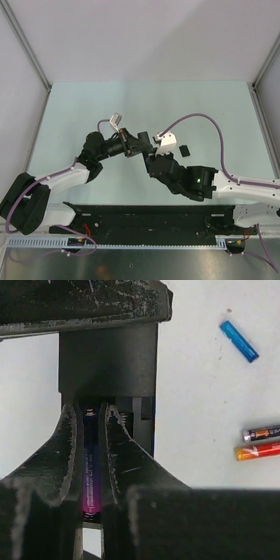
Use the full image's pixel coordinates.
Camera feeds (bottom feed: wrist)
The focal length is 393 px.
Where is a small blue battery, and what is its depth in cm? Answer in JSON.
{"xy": [239, 341], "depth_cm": 34.5}
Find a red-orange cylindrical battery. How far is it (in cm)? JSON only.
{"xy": [263, 450], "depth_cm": 31.8}
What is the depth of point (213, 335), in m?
0.36
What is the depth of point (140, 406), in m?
0.15
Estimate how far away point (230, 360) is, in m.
0.35
